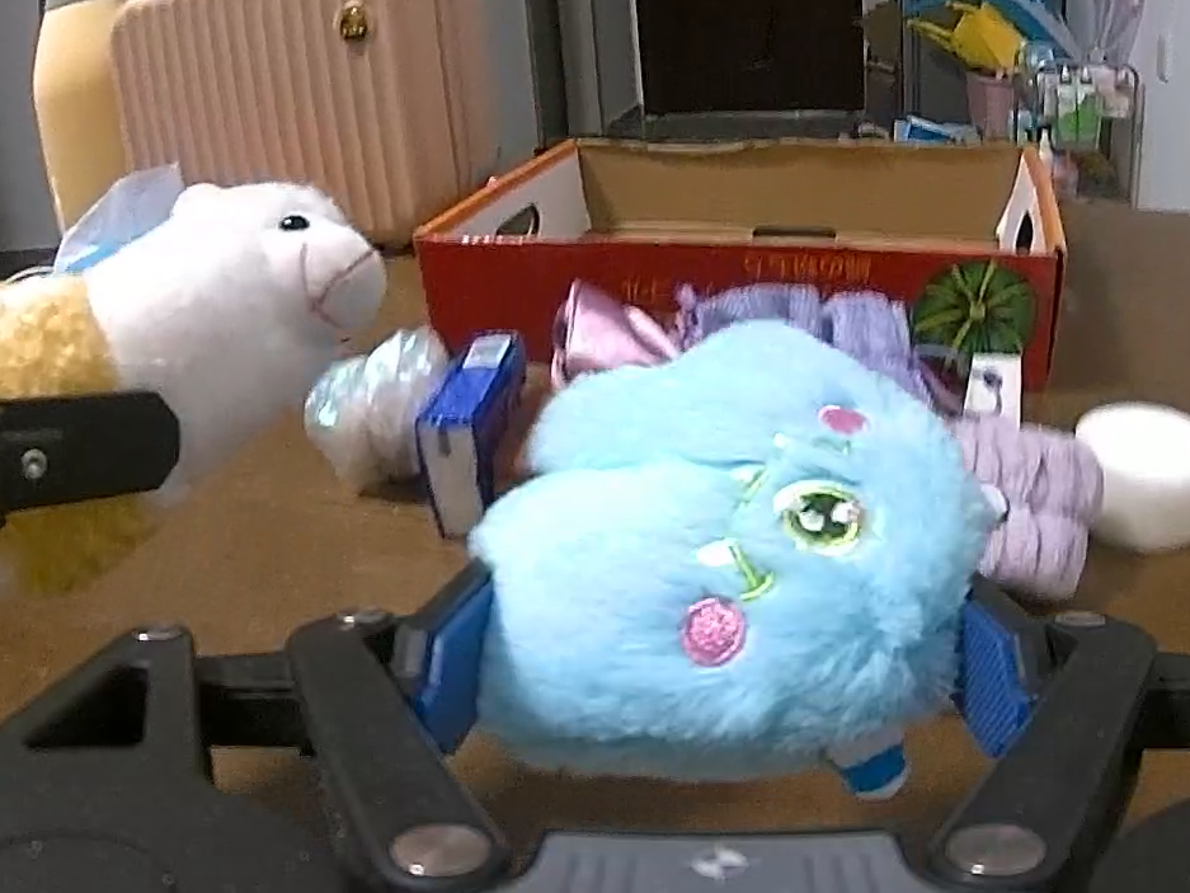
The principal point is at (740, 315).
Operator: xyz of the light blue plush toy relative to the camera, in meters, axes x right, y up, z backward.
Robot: [0.002, -0.026, -0.117]
